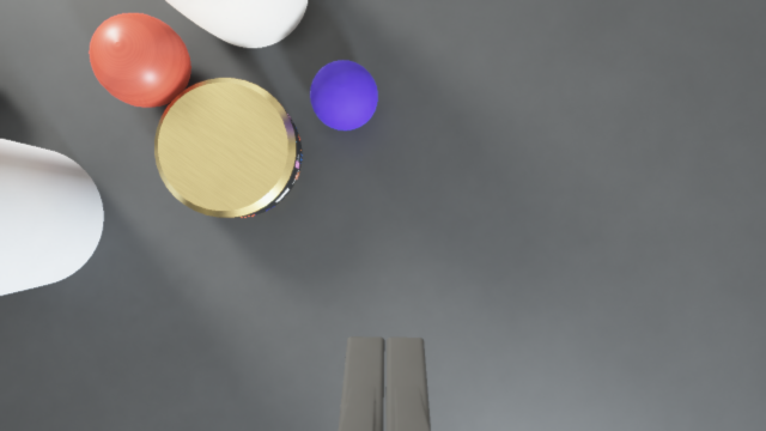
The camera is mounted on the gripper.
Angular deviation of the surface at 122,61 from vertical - 70°
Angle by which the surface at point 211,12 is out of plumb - 4°
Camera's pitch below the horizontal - 88°
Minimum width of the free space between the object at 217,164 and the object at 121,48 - 4 mm
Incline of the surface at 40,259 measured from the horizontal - 89°
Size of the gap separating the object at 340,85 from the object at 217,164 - 15 mm
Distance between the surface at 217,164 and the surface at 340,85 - 87 mm
